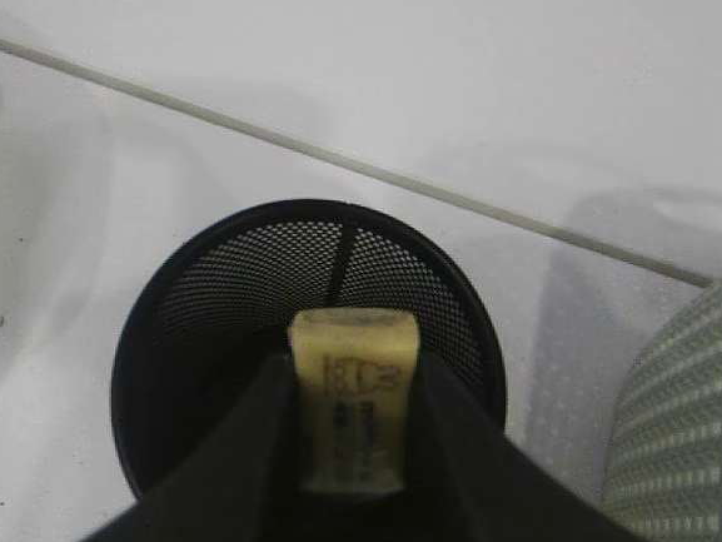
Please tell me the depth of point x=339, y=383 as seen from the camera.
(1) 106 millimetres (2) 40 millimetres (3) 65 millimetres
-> 1
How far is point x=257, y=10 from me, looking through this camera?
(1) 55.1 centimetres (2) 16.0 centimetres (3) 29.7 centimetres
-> 3
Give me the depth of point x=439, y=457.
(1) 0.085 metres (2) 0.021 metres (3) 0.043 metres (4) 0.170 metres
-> 1
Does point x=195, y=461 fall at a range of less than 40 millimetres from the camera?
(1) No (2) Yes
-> 1
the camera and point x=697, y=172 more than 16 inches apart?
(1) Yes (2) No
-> 2
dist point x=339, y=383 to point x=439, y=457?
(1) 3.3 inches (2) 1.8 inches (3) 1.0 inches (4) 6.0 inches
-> 3
